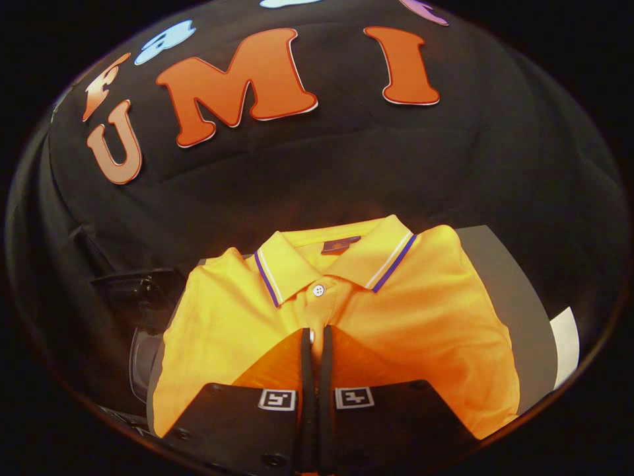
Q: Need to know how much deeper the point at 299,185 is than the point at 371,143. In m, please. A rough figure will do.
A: Just about 0.09 m.
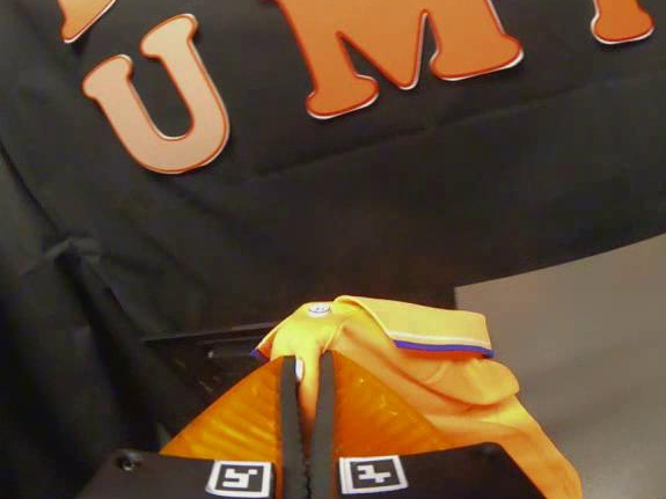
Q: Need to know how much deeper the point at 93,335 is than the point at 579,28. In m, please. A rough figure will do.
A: Just about 0.36 m.
